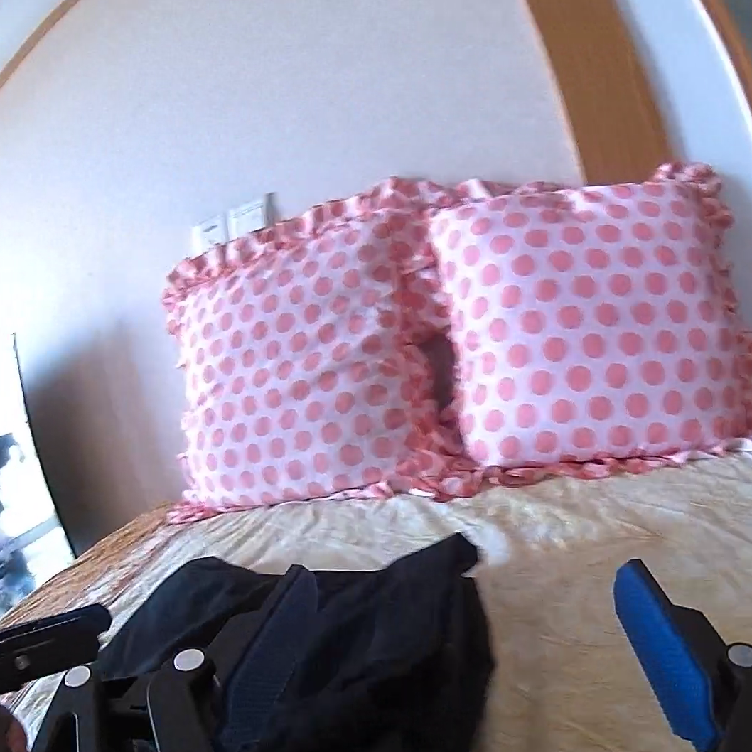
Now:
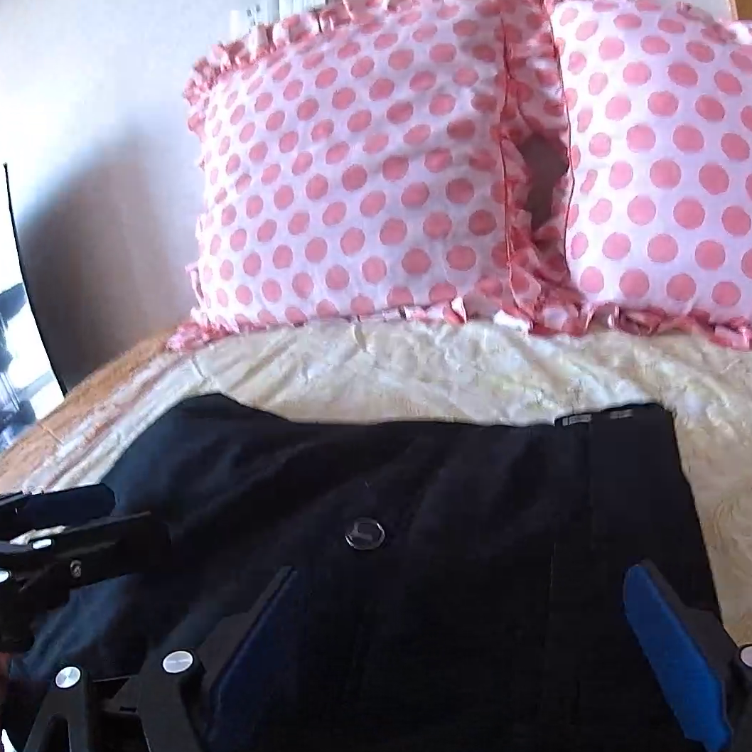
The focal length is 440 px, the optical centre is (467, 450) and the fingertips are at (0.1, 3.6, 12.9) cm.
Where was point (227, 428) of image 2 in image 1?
[219, 575]
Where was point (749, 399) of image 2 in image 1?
[588, 518]
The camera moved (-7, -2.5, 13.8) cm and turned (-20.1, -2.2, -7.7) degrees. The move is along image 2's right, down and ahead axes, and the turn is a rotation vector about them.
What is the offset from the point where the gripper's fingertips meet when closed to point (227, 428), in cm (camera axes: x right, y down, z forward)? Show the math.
In image 1: (219, 575)
Lens distortion: too large to triangulate
Estimated depth ≈ 22.3 cm
Right of the camera ≈ -13.6 cm
Down from the camera ≈ -1.2 cm
Offset = (right, down, depth) - fingertips = (-13.6, -1.2, 22.3) - (0.1, 3.6, 12.9) = (-13.7, -4.8, 9.4) cm
Between the fingers? no
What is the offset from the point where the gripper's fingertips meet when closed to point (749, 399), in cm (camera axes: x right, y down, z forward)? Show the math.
In image 1: (588, 518)
Lens distortion: too large to triangulate
Estimated depth ≈ 27.1 cm
Right of the camera ≈ 20.6 cm
Down from the camera ≈ -3.7 cm
Offset = (right, down, depth) - fingertips = (20.6, -3.7, 27.1) - (0.1, 3.6, 12.9) = (20.5, -7.3, 14.2) cm
Between the fingers? no
